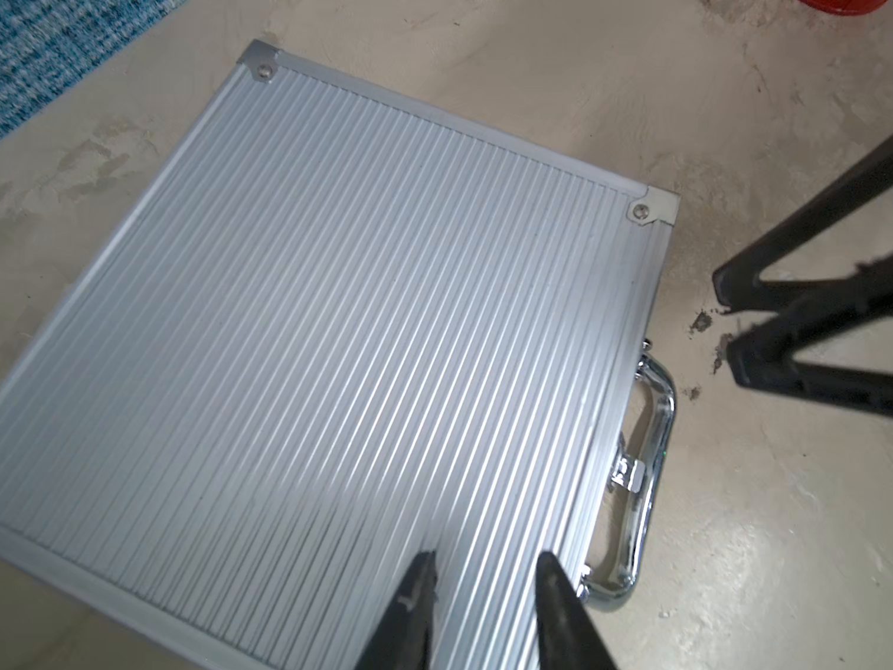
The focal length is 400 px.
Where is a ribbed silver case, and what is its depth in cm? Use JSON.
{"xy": [322, 382], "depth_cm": 13.5}
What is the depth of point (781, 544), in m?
0.186
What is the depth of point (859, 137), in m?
0.254
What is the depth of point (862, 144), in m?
0.253
